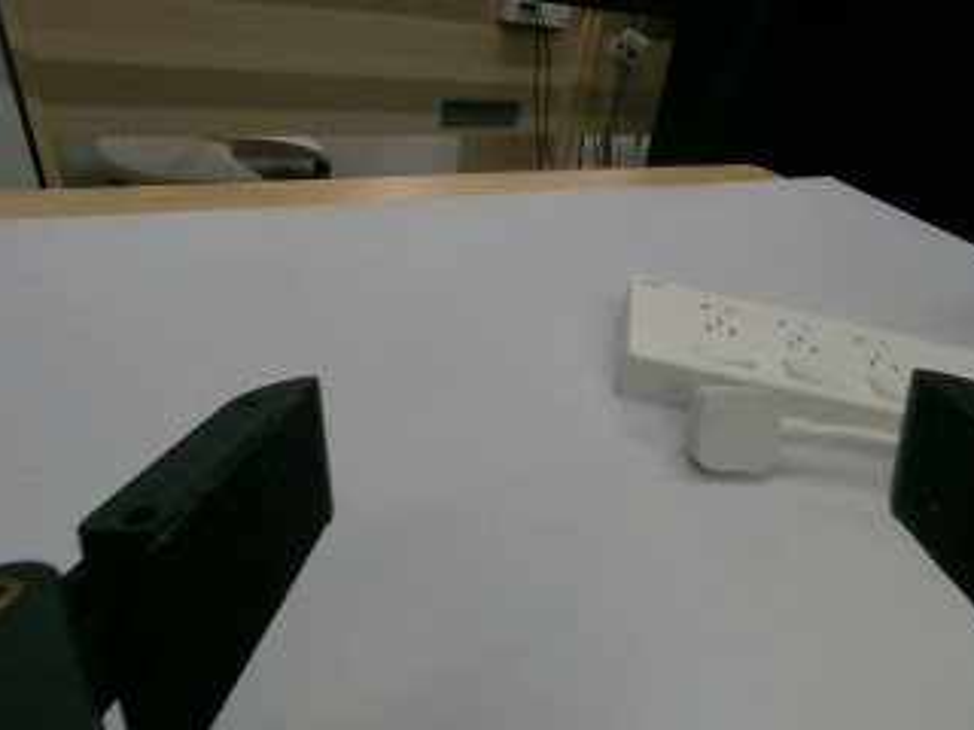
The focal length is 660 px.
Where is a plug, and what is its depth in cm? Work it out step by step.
Position in the image: (732, 427)
Edge pixels: (689, 430), (780, 430)
Apparent size = 780 - 689 = 91 px
True size ≈ 3.9 cm
Depth = focal length · true size / apparent size = 660 · 3.9 / 91 = 28.3 cm
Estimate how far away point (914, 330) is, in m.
0.447
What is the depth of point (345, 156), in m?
2.159
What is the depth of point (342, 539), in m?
0.224
